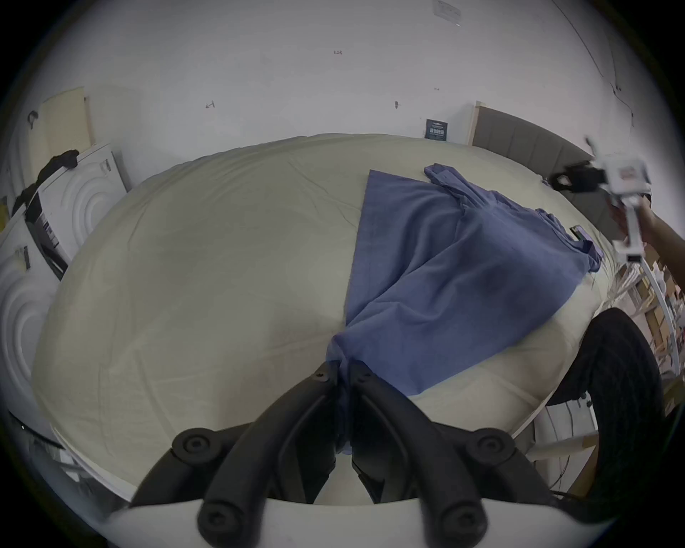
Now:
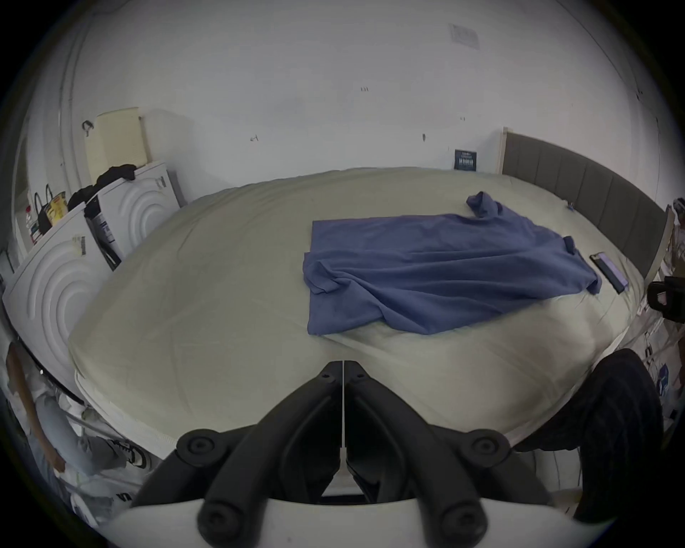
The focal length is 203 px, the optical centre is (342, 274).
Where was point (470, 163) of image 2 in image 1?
[440, 133]
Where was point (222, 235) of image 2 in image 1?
[182, 214]
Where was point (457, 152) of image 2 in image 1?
[429, 122]
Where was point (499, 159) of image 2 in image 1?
[470, 131]
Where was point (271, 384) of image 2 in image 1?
hidden
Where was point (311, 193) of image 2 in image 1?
[284, 158]
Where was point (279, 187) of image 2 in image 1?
[242, 155]
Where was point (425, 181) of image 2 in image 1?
[405, 147]
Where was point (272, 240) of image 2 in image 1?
[253, 212]
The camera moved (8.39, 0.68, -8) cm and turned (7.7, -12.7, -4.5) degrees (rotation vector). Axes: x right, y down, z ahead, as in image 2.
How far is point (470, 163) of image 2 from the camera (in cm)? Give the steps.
In image 1: (440, 133)
Lens distortion: too large to triangulate
Estimated depth ≈ 102.7 cm
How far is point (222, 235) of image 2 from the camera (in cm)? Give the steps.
In image 1: (182, 214)
Lens distortion: too large to triangulate
Estimated depth ≈ 48.7 cm
